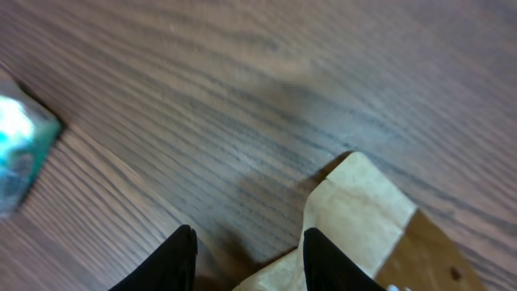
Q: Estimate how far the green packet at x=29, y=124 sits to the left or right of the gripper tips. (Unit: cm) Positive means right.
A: -12.8
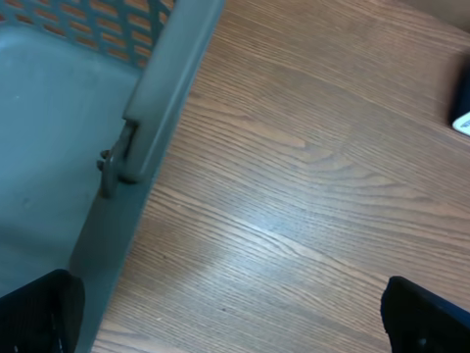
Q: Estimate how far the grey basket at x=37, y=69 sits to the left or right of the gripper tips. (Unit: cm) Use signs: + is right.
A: -22.8
